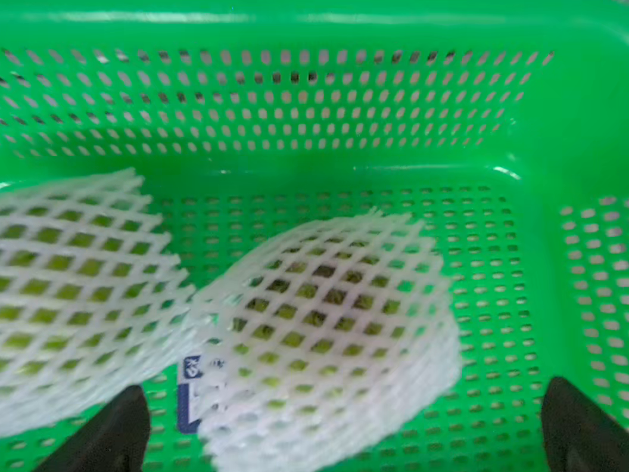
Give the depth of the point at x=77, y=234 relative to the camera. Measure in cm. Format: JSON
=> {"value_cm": 14.4}
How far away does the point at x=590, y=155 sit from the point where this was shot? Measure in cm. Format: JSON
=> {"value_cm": 18.2}
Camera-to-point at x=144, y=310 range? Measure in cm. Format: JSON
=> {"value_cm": 15.4}
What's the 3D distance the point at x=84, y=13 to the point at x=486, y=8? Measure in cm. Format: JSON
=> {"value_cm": 14.1}
